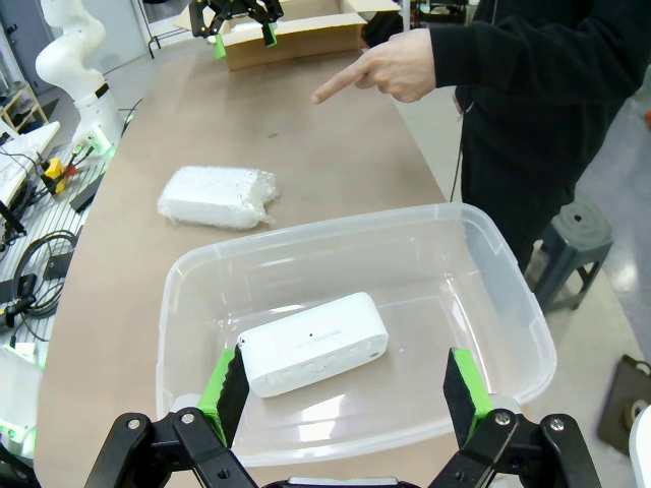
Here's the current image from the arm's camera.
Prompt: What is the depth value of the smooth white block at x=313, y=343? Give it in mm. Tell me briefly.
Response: Approximately 315 mm.

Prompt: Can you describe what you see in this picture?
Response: A clear plastic bin holding a smooth white device sits on a brown-topped table beside a white bundle in clear wrapping, while a person in black points over the table and a white robot arm stands in the background.

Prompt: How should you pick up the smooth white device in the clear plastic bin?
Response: Grip it gently across its narrow sides.

